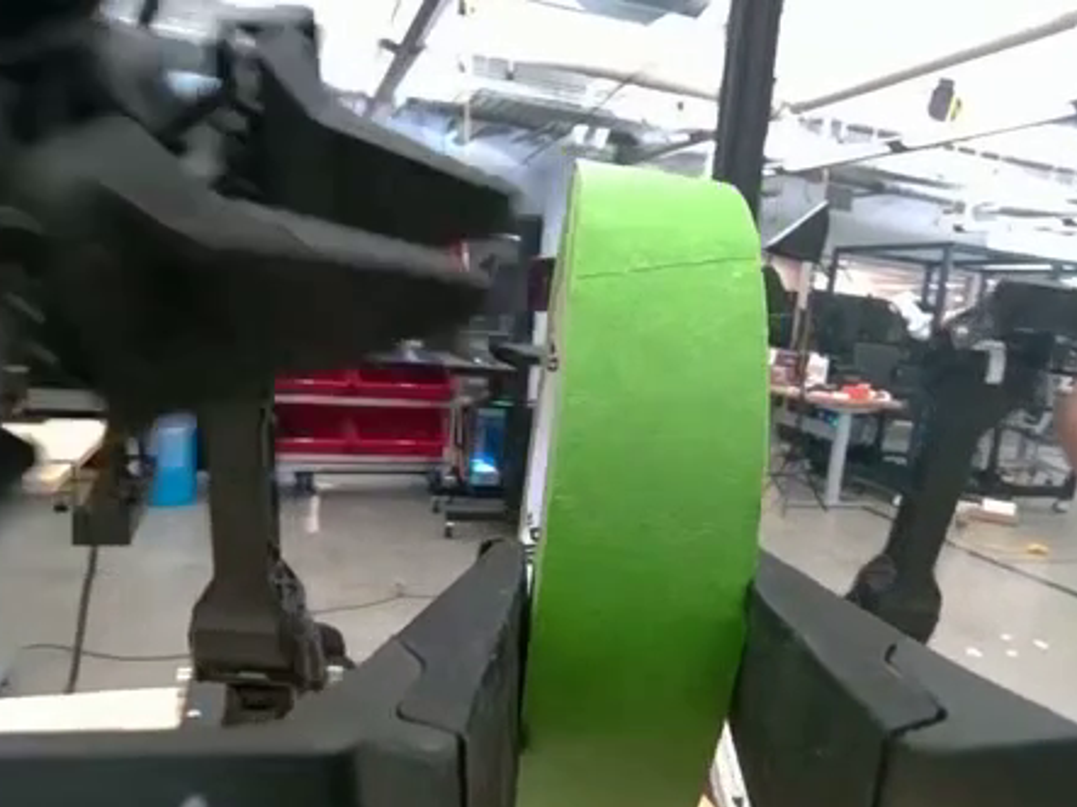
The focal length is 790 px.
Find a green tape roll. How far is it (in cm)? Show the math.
Position in the image: (652, 426)
Edges: (541, 508), (756, 528)
Size in the image = √((756 − 541)² + (528 − 508)²) = 216 px
Physical size ≈ 2.5 cm
Distance from the camera = focal length × physical size / size in the image = 790 × 2.5 / 216 = 9.1 cm
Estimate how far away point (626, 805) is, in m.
0.104
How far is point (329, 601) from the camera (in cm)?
307.0
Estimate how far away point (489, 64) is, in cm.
476.8
